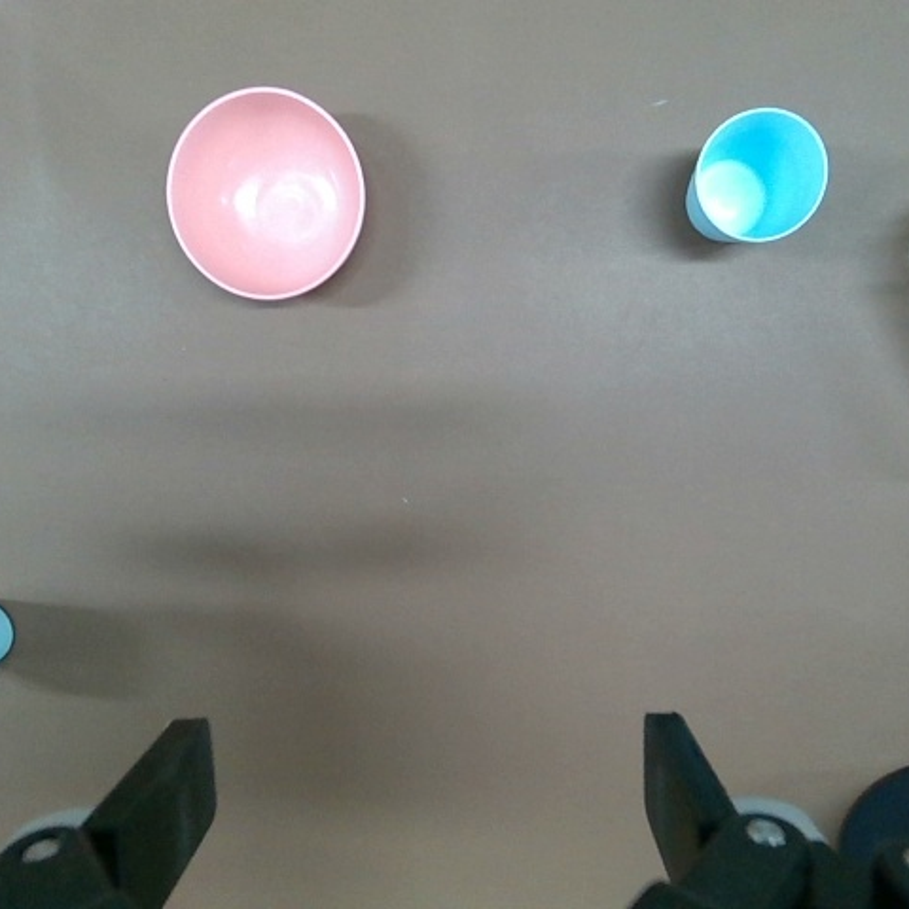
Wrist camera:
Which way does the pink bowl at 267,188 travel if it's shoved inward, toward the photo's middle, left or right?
right
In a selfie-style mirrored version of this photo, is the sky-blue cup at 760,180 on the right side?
no
